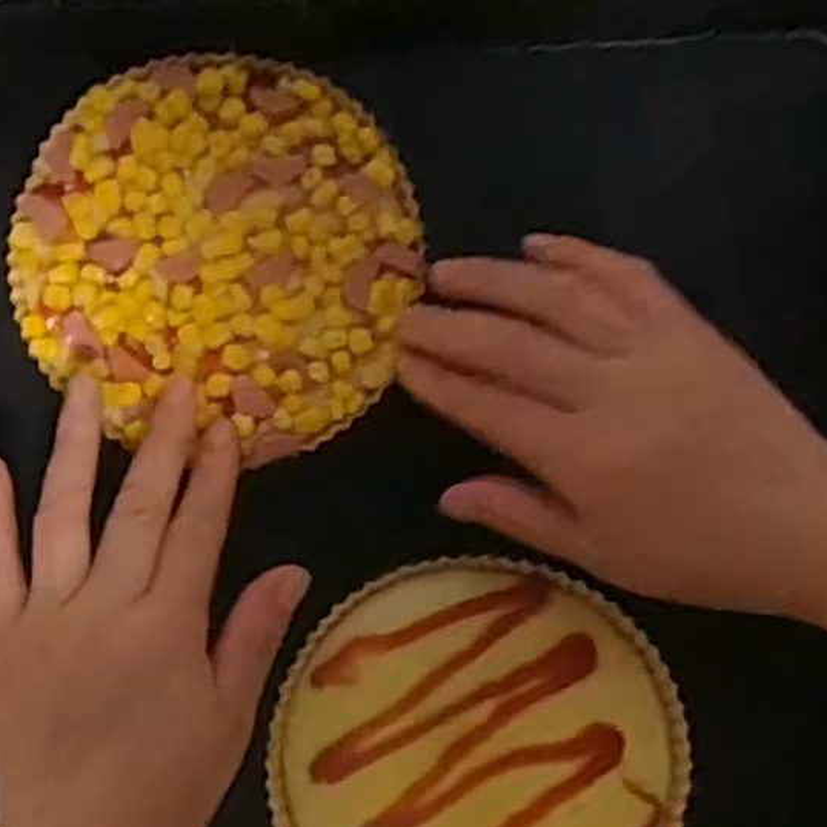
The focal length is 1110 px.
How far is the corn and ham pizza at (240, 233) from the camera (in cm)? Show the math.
Endpoints: (7, 259), (423, 259)
True size ~ 15.1 cm
Apparent size = 423 - 7 = 416 px
Depth = focal length * true size / apparent size = 1110 * 15.1 / 416 = 40.3 cm
